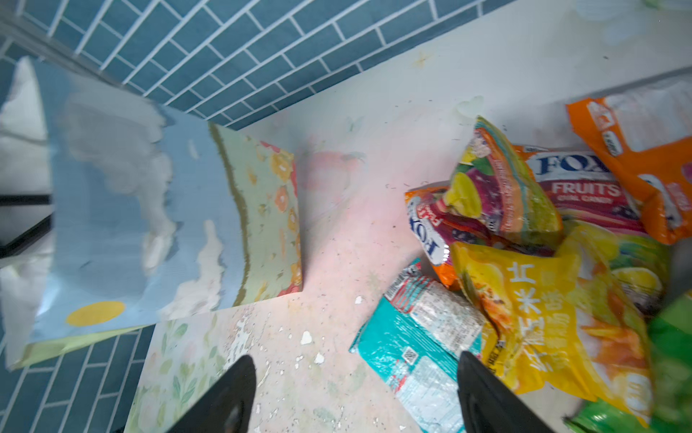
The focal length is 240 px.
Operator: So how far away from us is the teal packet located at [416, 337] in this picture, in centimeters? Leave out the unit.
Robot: 24.6
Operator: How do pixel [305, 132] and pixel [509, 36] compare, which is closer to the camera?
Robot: pixel [509, 36]
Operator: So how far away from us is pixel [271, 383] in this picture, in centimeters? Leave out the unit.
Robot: 36.9
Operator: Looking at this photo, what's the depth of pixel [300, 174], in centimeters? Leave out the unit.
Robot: 48.0
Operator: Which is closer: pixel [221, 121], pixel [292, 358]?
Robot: pixel [292, 358]
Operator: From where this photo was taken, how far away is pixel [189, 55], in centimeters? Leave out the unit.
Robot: 51.2
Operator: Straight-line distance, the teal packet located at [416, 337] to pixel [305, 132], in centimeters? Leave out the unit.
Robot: 42.5
